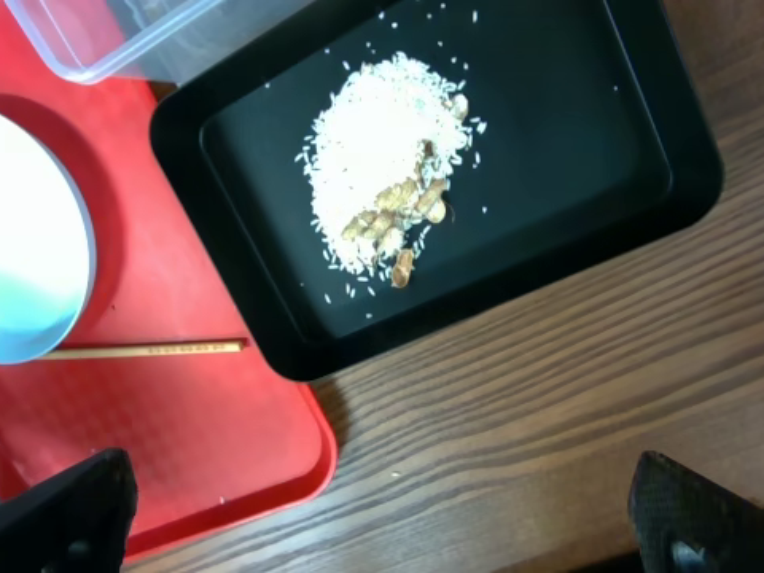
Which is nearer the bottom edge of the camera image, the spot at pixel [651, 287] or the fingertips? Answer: The fingertips.
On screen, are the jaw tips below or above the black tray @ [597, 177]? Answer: Below.
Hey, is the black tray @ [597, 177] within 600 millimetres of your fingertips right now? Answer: Yes.
